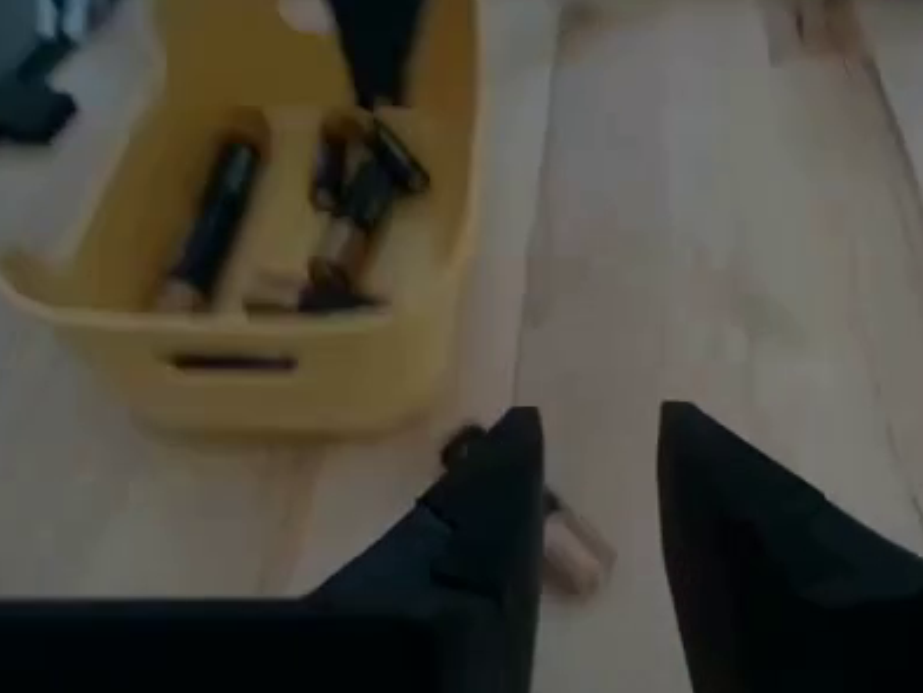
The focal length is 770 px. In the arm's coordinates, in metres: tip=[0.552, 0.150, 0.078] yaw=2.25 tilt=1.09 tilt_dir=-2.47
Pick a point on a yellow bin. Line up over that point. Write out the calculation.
Yellow bin: pixel (214, 372)
Where the gripper would land: (555, 634)
Offset right in the picture ≈ -0.076 m
Offset up in the picture ≈ 0.044 m
Picture right, in the arm's axes = (cos(yaw), sin(yaw)) = (cos(2.25), sin(2.25)) = (-0.628, 0.778)
Picture up, in the arm's axes = (-sin(yaw), cos(yaw)) = (-0.778, -0.628)
Move = offset right * picture right + offset up * picture up = -0.076 * (-0.628, 0.778) + 0.044 * (-0.778, -0.628) = (0.013, -0.087) m
New position = tip + move = (0.552, 0.150) + (0.013, -0.087) = (0.565, 0.063) m
Length of the move = sqrt(0.013^2 + (-0.087)^2) = 0.088 m
Lined up to begin with (within 0.02 m)? 0.088 >= 0.02, so no
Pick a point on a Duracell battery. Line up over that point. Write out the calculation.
Duracell battery: pixel (184, 294)
Where the gripper would land: (555, 634)
Offset right in the picture ≈ -0.102 m
Offset up in the picture ≈ 0.087 m
Picture right, in the arm's axes = (cos(yaw), sin(yaw)) = (cos(2.25), sin(2.25)) = (-0.628, 0.778)
Picture up, in the arm's axes = (-sin(yaw), cos(yaw)) = (-0.778, -0.628)
Move = offset right * picture right + offset up * picture up = -0.102 * (-0.628, 0.778) + 0.087 * (-0.778, -0.628) = (-0.004, -0.134) m
New position = tip + move = (0.552, 0.150) + (-0.004, -0.134) = (0.548, 0.016) m
Length of the move = sqrt((-0.004)^2 + (-0.134)^2) = 0.134 m
Lined up to begin with (within 0.02 m)? 0.134 >= 0.02, so no
